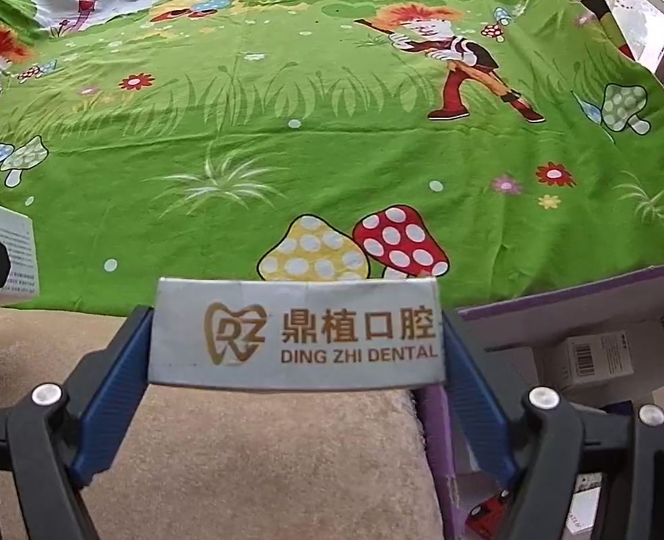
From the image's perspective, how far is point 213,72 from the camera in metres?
0.36

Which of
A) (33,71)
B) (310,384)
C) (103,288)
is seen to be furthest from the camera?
(33,71)

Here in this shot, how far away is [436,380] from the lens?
0.333 ft

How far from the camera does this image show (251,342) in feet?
0.34

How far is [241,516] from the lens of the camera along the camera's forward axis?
0.12 meters

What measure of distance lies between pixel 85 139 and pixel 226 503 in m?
0.33

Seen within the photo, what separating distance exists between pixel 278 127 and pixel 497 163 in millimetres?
176

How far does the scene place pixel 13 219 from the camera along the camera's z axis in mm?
123

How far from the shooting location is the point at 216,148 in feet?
0.98

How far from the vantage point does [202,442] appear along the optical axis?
0.440 feet

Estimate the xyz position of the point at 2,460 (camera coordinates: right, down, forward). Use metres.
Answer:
(-0.064, 0.043, 0.057)

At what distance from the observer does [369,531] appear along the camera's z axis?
12.6 cm

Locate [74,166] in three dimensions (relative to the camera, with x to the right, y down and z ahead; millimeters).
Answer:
(-214, -79, 289)

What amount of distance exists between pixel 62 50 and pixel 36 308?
41.0 cm

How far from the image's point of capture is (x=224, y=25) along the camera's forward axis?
1.390 ft

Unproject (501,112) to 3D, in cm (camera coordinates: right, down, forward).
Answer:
(15.7, -13.7, 33.5)

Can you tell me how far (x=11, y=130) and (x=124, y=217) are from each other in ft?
0.72

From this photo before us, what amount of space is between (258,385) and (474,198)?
0.23 meters

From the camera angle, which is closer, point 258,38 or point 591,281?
point 591,281

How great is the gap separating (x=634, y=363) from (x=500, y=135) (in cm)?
24.4

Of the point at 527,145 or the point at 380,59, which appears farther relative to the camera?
the point at 380,59

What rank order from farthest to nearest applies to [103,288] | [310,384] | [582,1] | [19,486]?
[582,1]
[103,288]
[310,384]
[19,486]
